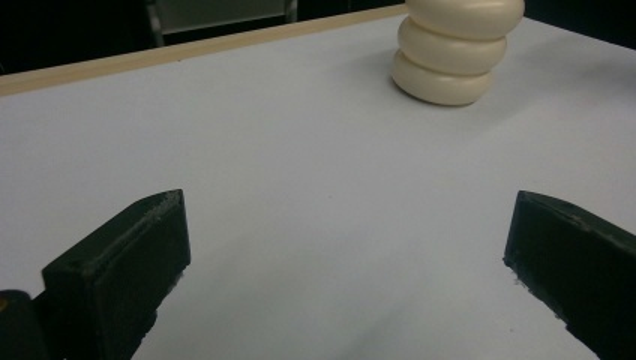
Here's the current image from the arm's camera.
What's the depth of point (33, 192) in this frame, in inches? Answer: 8.1 in.
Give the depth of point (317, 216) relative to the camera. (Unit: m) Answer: 0.211 m.
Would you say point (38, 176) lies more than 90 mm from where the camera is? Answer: Yes.
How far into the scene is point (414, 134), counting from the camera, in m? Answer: 0.288 m.
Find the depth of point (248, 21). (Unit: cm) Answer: 177.2 cm.
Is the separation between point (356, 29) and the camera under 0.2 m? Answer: No.
